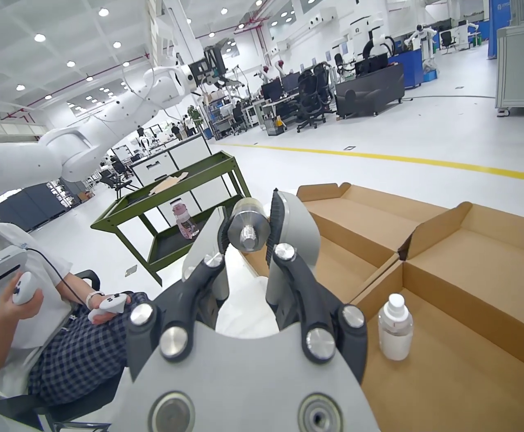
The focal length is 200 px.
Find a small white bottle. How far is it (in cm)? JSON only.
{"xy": [395, 332], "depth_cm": 22.0}
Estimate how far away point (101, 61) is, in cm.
574.3
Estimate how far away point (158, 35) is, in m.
4.77
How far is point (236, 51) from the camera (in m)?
6.96
